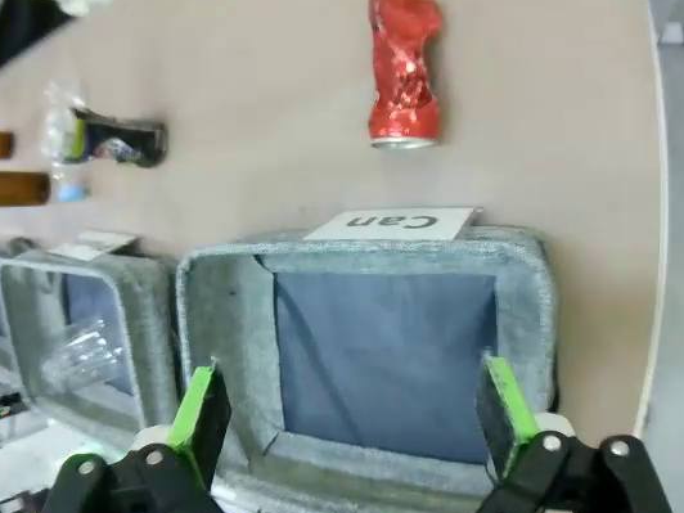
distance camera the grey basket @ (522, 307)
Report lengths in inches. 12.6in
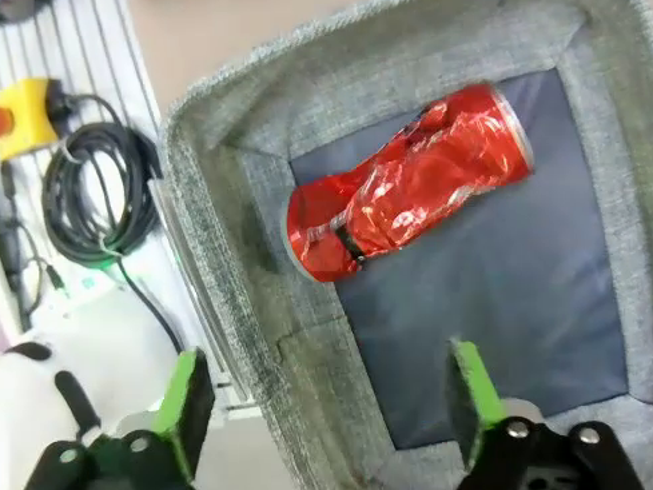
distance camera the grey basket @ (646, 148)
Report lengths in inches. 8.0in
